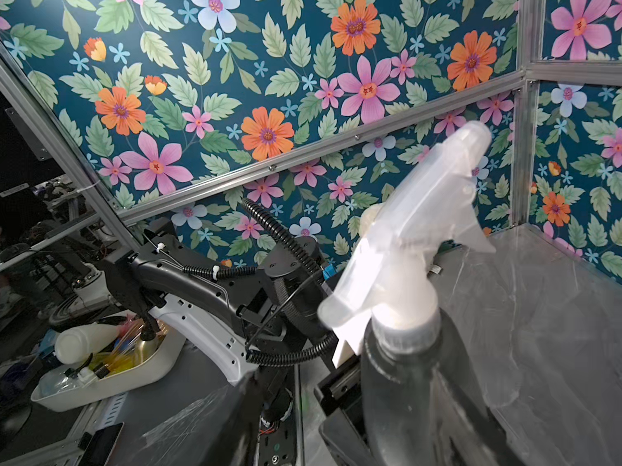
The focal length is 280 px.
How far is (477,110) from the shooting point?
649mm

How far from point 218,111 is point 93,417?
2.568ft

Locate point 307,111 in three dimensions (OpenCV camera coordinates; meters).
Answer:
(-0.004, -0.256, 0.626)

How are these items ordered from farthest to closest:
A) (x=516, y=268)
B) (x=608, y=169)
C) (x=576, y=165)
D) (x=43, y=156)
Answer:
(x=43, y=156) > (x=516, y=268) > (x=576, y=165) > (x=608, y=169)

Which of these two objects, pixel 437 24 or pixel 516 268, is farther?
pixel 516 268

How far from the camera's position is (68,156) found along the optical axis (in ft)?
1.990

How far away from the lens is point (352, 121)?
0.641 metres

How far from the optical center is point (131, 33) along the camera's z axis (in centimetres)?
54.4

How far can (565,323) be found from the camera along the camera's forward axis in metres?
0.520

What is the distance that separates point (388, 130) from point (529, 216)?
0.506m

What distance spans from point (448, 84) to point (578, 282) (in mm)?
514

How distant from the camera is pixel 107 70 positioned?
0.568m

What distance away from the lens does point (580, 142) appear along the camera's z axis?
0.539 meters

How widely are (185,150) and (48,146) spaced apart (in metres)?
0.239

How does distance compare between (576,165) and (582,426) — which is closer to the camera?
(582,426)

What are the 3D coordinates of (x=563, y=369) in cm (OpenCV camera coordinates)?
(45.6, 23.1, 46.4)

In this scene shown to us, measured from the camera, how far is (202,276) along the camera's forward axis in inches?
15.43

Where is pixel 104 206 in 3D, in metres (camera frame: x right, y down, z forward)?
(-0.456, -0.056, 0.665)

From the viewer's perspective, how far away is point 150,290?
444 mm

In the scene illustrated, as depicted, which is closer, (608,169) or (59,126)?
(608,169)

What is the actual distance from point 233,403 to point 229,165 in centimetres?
63.9

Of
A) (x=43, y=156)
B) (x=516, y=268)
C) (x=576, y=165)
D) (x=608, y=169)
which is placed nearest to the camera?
(x=608, y=169)

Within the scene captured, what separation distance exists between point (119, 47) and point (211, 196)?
31.1 centimetres
